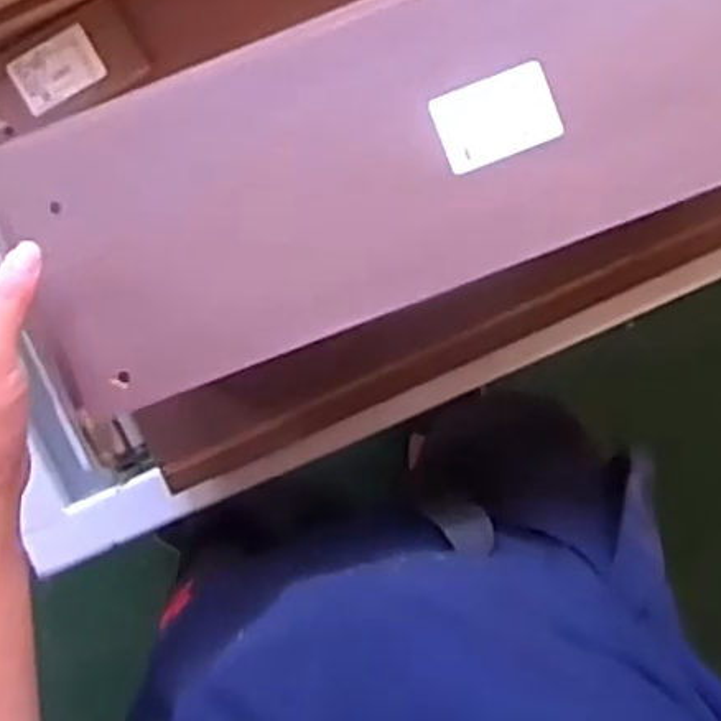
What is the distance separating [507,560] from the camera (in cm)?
54.2

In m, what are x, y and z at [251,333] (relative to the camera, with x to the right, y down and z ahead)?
(-0.059, -0.015, 0.530)

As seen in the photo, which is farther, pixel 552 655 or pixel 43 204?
pixel 43 204

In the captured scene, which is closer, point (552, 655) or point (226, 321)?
point (552, 655)

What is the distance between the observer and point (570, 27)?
48.2 centimetres

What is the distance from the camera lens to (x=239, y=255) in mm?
524

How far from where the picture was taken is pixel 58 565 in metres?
0.81

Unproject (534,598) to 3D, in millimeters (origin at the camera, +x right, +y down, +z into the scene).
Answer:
(84, 115, 475)

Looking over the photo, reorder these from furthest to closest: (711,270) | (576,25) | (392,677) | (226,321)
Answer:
(711,270) → (226,321) → (576,25) → (392,677)

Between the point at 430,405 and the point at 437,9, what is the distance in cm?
34.4

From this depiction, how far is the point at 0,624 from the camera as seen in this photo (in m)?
0.48

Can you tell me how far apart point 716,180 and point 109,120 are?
31.8 cm

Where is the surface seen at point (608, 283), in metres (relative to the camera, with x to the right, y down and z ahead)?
(0.184, -0.057, 0.715)

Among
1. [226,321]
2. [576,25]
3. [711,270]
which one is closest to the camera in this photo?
[576,25]

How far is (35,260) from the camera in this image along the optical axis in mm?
498

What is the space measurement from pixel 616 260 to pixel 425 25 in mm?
283

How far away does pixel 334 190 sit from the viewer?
513 millimetres

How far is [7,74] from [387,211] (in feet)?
1.14

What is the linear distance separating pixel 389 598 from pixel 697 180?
25.8cm

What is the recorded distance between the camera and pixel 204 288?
52.5 cm

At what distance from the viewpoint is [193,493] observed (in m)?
0.79

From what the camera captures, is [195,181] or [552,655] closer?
[552,655]

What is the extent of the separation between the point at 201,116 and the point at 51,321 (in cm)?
13.3
